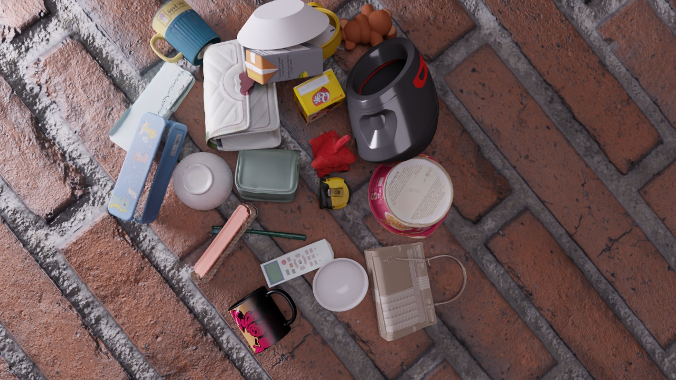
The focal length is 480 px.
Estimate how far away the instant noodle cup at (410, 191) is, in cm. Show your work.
Opposite edges: (367, 196), (453, 196)
Actual size ≈ 17.1 cm
Apparent size = 453 - 367 = 86 px
Depth = focal length * actual size / apparent size = 480 * 17.1 / 86 = 95.4 cm
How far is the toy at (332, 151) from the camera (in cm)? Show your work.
Opposite edges: (311, 164), (353, 153)
Actual size ≈ 8.5 cm
Apparent size = sqrt((353 - 311)^2 + (164 - 153)^2) = 43 px
Depth = focal length * actual size / apparent size = 480 * 8.5 / 43 = 94.9 cm
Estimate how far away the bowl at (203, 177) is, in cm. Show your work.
Opposite edges: (172, 180), (233, 180)
Actual size ≈ 12.0 cm
Apparent size = 233 - 172 = 61 px
Depth = focal length * actual size / apparent size = 480 * 12.0 / 61 = 94.4 cm
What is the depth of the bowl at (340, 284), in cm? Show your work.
Opposite edges: (312, 284), (369, 284)
Actual size ≈ 11.3 cm
Apparent size = 369 - 312 = 57 px
Depth = focal length * actual size / apparent size = 480 * 11.3 / 57 = 95.2 cm
